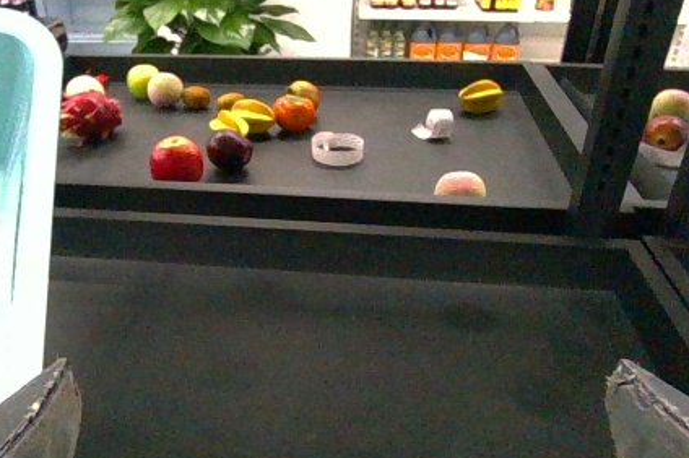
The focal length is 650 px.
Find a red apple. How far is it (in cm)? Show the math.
Pixel: (174, 161)
Endpoints: (150, 158), (202, 158)
Apparent span = 202 − 150 = 52 px
True span ≈ 8.8 cm
Depth = focal length × true span / apparent span = 650 × 8.8 / 52 = 110.0 cm
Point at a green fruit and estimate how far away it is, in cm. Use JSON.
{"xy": [138, 75], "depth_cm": 149.6}
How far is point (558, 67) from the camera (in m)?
1.478
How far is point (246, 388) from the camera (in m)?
0.698
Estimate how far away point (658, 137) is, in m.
1.210
